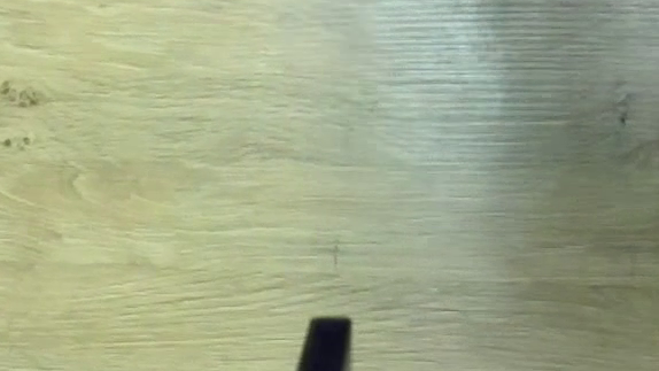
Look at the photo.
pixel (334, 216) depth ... 446 millimetres
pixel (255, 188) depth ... 458 millimetres
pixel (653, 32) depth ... 409 millimetres
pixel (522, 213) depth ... 421 millimetres
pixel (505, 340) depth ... 419 millimetres
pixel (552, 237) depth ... 416 millimetres
